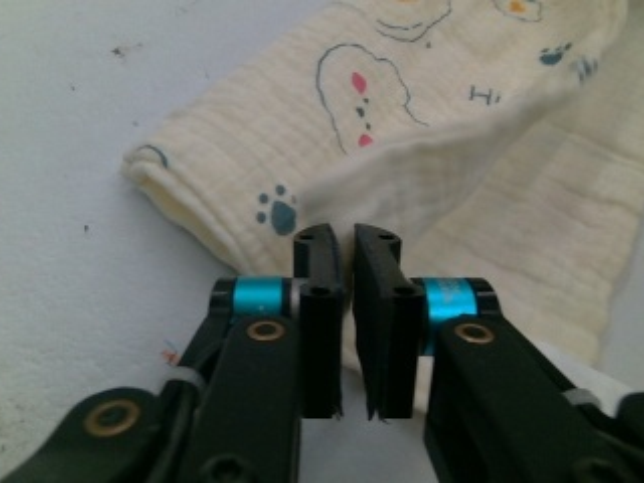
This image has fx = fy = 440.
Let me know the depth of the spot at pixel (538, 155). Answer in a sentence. Measured from the camera, the spot at pixel (538, 155) is 187 mm away.
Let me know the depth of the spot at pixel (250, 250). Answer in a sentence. Measured from the camera, the spot at pixel (250, 250) is 113 mm away.
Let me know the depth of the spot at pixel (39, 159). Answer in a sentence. Measured from the camera, the spot at pixel (39, 159) is 147 mm away.
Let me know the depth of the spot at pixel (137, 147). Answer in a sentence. Measured from the camera, the spot at pixel (137, 147) is 125 mm away.
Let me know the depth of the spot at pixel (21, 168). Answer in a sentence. Measured from the camera, the spot at pixel (21, 168) is 144 mm away.
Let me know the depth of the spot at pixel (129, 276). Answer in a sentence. Measured from the camera, the spot at pixel (129, 276) is 130 mm away.
